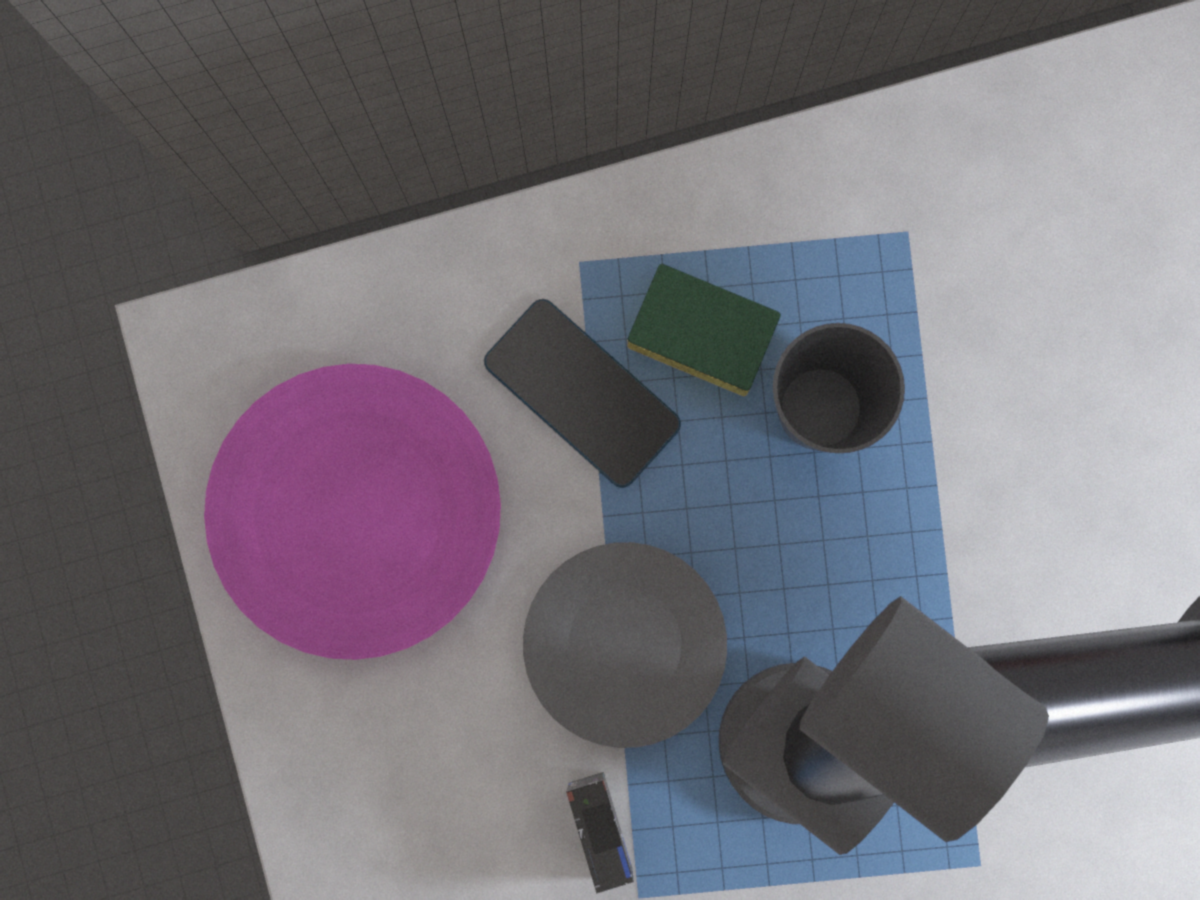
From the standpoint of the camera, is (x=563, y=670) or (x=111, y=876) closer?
(x=563, y=670)

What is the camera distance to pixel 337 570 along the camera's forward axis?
128.7 centimetres

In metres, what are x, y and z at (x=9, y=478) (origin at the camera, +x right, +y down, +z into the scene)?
(-0.715, 0.035, 2.114)

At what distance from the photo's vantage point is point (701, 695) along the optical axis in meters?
1.266

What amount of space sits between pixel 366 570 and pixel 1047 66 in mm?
641

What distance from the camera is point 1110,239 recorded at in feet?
4.315

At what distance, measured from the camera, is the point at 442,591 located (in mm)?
1273

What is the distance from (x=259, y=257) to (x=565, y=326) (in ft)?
3.081

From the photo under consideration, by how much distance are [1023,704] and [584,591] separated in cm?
46.0

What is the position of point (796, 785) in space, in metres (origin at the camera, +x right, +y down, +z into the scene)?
(0.122, 0.207, 1.079)

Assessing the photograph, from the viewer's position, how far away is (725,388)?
1299mm

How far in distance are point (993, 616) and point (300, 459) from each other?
52.5 centimetres

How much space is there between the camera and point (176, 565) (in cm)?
210.1

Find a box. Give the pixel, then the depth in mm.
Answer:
[600, 832], 1189 mm

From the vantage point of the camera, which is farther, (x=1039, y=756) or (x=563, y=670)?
(x=563, y=670)

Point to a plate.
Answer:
(352, 511)

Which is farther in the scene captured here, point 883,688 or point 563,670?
point 563,670

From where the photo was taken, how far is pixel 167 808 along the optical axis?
6.791 ft

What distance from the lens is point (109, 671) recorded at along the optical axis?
2088 mm
